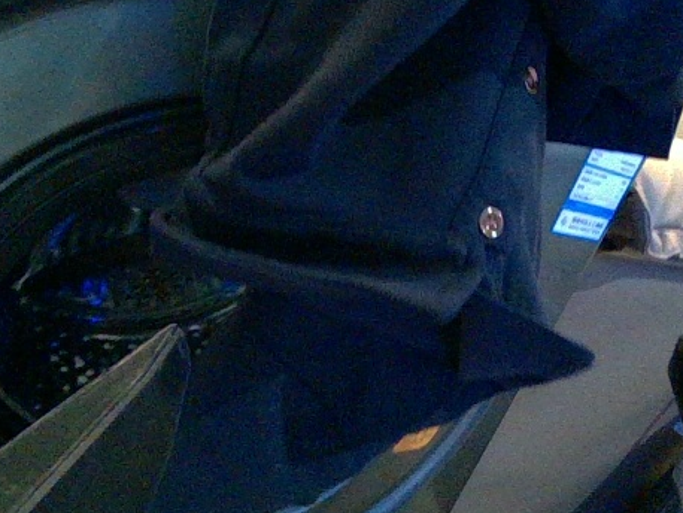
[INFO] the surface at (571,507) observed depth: 78 centimetres.
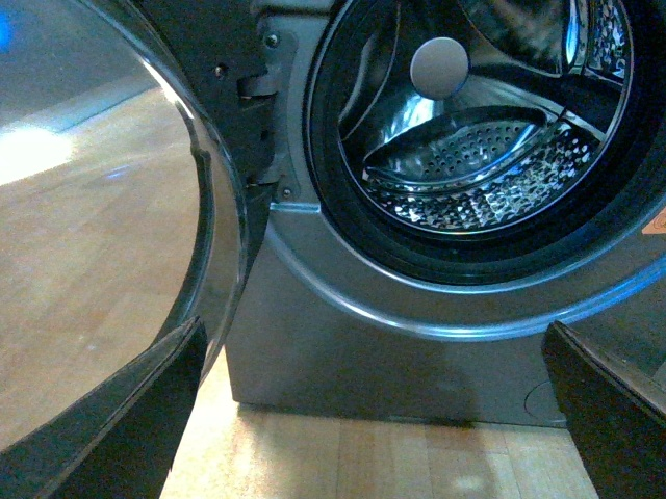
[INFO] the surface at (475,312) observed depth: 52 centimetres.
